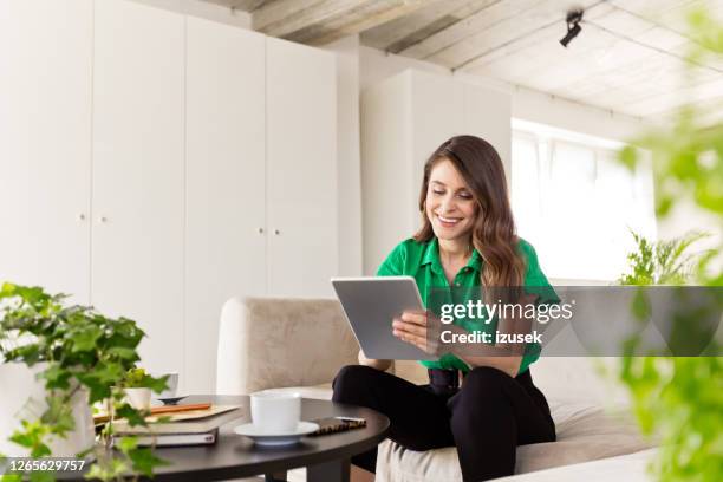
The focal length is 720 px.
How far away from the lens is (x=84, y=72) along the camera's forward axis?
11.6ft

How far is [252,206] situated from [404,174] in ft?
3.78

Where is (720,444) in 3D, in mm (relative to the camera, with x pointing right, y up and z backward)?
(118, -67, -238)

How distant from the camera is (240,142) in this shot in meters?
4.09

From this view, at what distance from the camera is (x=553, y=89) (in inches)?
252

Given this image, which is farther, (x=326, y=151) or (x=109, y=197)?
(x=326, y=151)

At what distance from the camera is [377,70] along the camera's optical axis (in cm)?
538

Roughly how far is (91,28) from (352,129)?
6.14ft

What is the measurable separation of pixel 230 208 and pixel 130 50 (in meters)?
0.97

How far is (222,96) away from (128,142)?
2.11 ft

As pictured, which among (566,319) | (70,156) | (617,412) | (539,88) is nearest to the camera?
(617,412)

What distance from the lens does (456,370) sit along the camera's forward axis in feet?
5.69

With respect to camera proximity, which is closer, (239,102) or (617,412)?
(617,412)

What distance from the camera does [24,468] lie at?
2.80 feet

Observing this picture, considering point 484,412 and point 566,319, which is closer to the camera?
point 484,412

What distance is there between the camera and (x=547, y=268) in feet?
21.8

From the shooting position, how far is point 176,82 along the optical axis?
12.6ft

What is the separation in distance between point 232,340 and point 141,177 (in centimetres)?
145

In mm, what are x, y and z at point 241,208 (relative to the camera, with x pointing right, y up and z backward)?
(-676, 183, -4066)

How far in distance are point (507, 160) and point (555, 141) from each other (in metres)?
1.78

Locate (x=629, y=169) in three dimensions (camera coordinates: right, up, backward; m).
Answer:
(0.09, 0.02, -0.25)

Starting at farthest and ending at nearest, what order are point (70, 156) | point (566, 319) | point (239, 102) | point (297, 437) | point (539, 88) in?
point (539, 88) > point (239, 102) > point (70, 156) > point (566, 319) > point (297, 437)

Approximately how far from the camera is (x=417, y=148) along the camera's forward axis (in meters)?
4.78
